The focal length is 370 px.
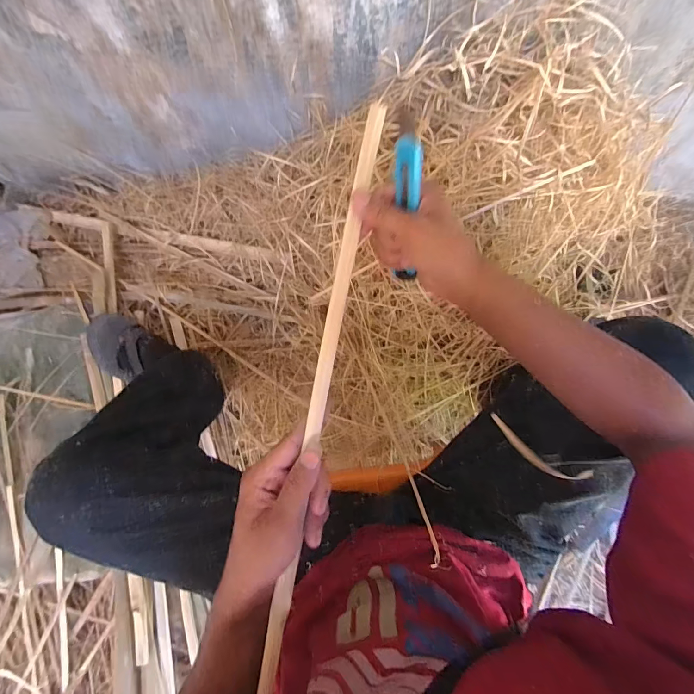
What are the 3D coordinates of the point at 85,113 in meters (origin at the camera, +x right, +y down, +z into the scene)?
(-0.492, -0.441, 0.687)

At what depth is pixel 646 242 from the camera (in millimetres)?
782

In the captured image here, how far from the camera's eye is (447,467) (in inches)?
20.41

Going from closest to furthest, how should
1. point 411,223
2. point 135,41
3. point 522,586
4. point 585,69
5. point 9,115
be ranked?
point 411,223, point 522,586, point 585,69, point 135,41, point 9,115

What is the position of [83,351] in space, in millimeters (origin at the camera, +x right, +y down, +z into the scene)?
(-570, 10, 796)

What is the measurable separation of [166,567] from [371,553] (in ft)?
0.747

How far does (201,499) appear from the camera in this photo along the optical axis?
0.427 meters

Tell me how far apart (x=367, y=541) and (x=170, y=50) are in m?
0.749

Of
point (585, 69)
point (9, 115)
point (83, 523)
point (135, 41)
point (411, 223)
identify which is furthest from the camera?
point (9, 115)

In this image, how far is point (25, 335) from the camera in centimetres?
83.8

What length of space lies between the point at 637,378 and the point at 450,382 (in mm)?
427

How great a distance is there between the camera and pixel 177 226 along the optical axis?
0.885 m

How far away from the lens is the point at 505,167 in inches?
18.74

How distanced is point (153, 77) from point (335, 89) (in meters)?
0.300

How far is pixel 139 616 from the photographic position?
0.709 metres

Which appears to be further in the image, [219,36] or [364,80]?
[364,80]

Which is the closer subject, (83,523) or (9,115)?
(83,523)

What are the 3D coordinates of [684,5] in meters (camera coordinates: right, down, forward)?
(0.411, -0.417, 0.445)

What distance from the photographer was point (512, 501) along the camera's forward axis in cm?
44.6

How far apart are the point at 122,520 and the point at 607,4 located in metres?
0.804

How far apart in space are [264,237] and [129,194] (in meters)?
0.395

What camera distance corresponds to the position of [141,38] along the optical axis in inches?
20.93

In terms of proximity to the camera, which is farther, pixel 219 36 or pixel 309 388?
pixel 309 388
